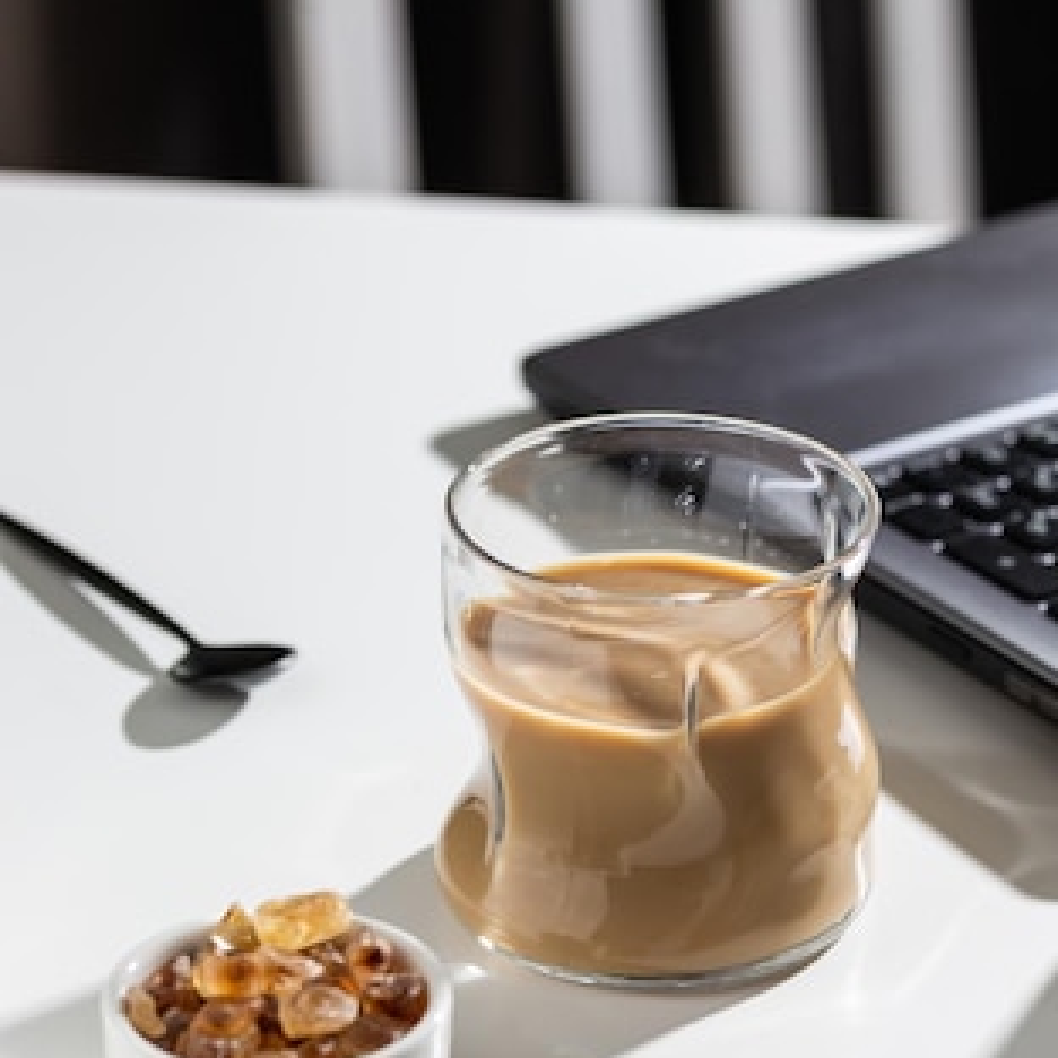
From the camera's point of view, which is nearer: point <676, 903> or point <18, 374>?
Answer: point <676, 903>
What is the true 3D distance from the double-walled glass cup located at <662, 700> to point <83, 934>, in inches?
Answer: roughly 5.4 inches
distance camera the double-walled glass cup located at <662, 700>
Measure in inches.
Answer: roughly 39.3 inches
